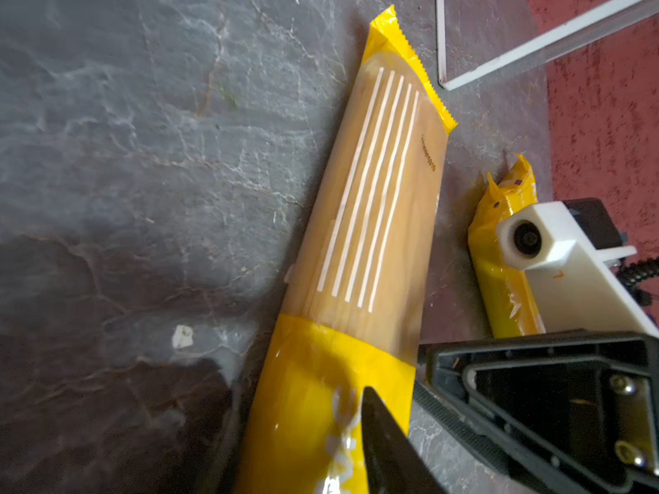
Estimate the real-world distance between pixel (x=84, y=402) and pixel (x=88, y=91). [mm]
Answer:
Approx. 79 mm.
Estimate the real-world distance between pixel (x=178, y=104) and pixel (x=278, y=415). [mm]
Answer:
Approx. 102 mm.
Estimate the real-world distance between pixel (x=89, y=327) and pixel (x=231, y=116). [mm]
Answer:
Approx. 79 mm.
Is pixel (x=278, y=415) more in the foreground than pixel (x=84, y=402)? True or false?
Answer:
False.
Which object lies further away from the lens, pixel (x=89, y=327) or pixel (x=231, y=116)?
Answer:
Pixel (x=231, y=116).
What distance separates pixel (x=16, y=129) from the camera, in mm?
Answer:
Approx. 60 mm.
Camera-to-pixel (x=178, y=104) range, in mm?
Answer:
Approx. 88 mm.
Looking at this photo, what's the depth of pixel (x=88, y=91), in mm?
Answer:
Approx. 70 mm.
